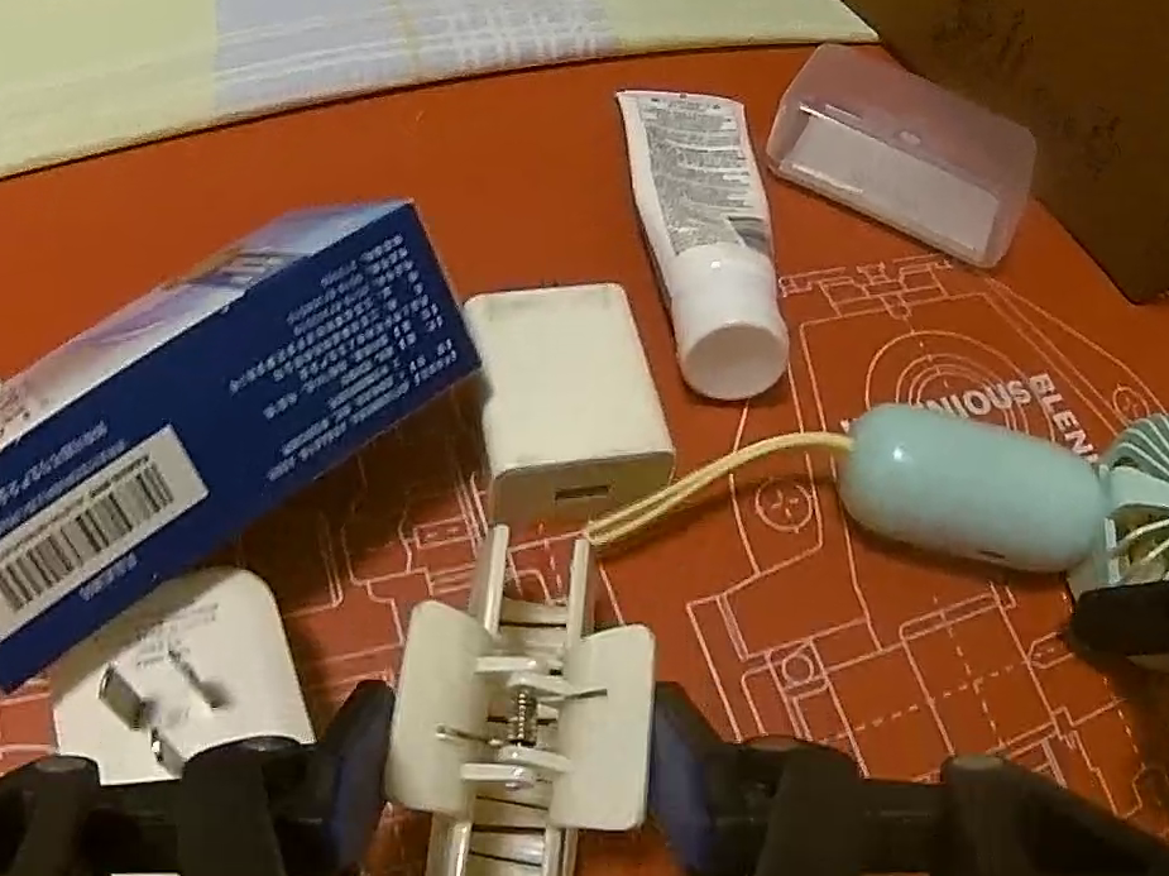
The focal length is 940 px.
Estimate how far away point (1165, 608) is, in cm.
17.3
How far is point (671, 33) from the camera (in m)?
0.329
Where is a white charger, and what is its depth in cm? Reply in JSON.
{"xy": [571, 402], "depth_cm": 20.6}
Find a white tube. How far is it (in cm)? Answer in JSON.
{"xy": [698, 228], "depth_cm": 24.6}
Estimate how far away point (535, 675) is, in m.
0.147
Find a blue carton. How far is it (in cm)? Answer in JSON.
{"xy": [193, 417], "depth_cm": 16.1}
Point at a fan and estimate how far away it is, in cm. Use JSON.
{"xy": [964, 484], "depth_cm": 19.8}
